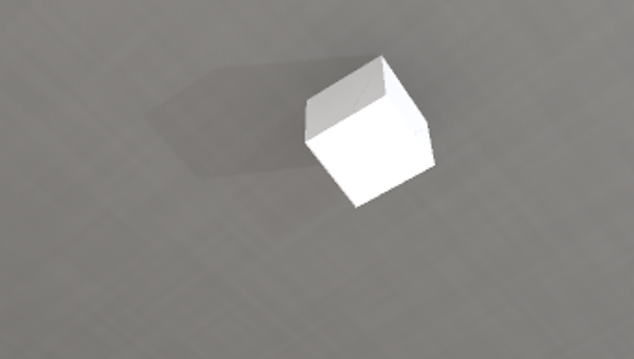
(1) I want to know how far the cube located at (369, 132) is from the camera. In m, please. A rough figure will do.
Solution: about 0.18 m
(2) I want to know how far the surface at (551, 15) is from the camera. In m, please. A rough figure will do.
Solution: about 0.19 m
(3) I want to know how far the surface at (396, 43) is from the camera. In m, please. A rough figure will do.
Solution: about 0.20 m
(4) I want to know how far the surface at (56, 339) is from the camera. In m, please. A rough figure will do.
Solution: about 0.25 m
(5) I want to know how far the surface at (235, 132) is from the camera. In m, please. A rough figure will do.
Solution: about 0.21 m
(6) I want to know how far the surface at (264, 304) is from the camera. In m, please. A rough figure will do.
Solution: about 0.24 m
